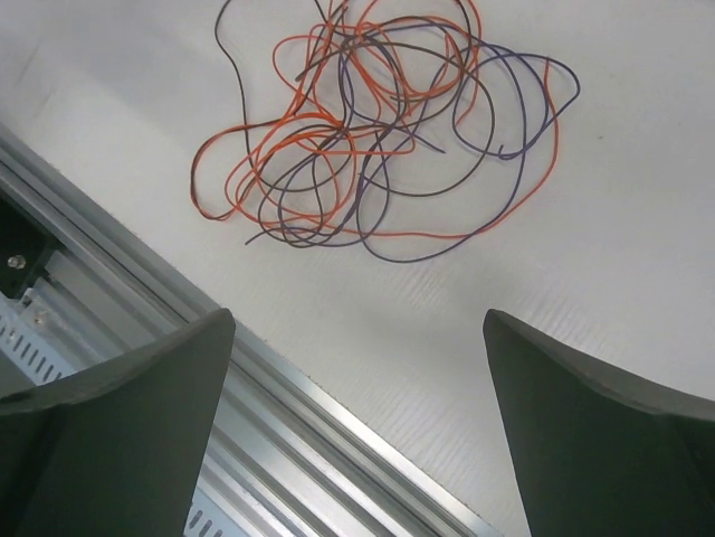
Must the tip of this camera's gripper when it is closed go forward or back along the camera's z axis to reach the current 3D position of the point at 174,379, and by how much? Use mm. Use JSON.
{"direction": "back", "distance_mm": 45}

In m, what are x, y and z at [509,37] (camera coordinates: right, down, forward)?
(0.109, -0.170, 0.311)

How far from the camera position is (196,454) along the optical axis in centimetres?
11.9

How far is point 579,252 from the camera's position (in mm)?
293

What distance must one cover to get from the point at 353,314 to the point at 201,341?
20.9 centimetres

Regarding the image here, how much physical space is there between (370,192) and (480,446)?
0.198m

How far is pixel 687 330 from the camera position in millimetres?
275

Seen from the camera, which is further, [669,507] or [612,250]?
[612,250]

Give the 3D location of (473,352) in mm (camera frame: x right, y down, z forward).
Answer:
(80, 55, 305)

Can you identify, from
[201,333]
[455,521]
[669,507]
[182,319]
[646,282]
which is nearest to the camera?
[669,507]

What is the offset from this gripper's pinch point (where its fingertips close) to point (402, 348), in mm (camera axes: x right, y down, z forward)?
(33, 36, 168)

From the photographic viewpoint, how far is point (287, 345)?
13.32 inches

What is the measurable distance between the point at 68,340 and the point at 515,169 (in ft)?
1.315

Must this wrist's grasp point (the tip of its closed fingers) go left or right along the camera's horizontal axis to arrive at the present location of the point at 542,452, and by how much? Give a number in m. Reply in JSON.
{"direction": "right", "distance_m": 0.045}

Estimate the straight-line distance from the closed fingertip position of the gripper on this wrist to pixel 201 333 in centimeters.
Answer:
5.1

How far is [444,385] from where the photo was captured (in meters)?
0.309

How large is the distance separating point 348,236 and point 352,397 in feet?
0.395

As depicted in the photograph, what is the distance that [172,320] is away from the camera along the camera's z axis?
36.4 cm

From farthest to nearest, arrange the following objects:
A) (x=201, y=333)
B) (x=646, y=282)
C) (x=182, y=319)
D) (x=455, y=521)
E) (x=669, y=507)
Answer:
1. (x=182, y=319)
2. (x=455, y=521)
3. (x=646, y=282)
4. (x=201, y=333)
5. (x=669, y=507)

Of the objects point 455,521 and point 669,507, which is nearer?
point 669,507

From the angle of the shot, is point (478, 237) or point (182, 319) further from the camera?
point (182, 319)

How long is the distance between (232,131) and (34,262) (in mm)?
218

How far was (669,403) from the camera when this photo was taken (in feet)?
0.240

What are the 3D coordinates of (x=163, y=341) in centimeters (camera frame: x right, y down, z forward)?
(-5.0, 1.7, 11.1)

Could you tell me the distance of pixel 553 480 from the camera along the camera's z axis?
9.7 centimetres

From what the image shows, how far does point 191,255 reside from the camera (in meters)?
0.362

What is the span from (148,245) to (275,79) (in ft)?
0.576
